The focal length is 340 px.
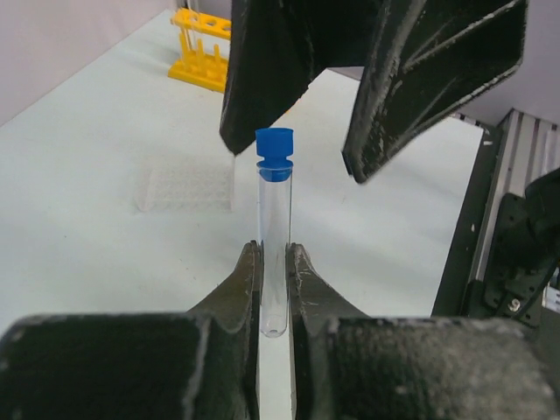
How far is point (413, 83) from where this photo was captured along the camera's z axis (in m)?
0.118

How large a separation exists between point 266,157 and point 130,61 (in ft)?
2.144

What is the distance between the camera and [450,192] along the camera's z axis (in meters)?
0.530

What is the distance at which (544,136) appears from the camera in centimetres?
60.3

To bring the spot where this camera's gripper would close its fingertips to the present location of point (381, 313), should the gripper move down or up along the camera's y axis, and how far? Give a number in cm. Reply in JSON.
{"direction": "down", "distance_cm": 10.8}

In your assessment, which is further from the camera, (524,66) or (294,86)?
(524,66)

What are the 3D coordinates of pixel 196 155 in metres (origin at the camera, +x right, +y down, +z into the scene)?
(-0.136, -0.090, 0.536)

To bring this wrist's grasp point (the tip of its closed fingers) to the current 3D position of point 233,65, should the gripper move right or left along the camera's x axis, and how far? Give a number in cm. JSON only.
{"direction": "left", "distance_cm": 2.0}

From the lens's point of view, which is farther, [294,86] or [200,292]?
[200,292]

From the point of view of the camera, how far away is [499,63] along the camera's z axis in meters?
0.125

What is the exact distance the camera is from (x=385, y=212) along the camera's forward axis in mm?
503

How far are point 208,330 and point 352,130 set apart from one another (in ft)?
0.286

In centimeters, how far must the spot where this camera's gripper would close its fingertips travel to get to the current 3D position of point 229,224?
33.4

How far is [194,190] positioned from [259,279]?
0.421 m

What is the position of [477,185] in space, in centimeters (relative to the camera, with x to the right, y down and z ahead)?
(31.4, -4.5, 54.9)

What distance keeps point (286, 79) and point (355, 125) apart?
0.082 metres

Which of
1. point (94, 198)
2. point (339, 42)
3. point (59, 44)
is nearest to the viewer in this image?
point (339, 42)

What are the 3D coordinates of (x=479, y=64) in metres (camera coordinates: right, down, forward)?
(0.074, -0.056, 0.127)

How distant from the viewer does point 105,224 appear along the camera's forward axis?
0.464 metres

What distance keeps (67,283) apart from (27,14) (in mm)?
412

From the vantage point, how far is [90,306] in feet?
1.332

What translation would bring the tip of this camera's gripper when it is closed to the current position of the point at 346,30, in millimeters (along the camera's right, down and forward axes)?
(34, -110, 22)

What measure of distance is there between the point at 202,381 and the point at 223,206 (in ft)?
1.525

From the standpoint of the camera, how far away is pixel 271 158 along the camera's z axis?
0.393 ft

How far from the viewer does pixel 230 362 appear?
4.7cm

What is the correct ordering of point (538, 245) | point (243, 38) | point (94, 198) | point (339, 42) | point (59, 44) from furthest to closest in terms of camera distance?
point (59, 44) > point (94, 198) > point (538, 245) > point (339, 42) > point (243, 38)
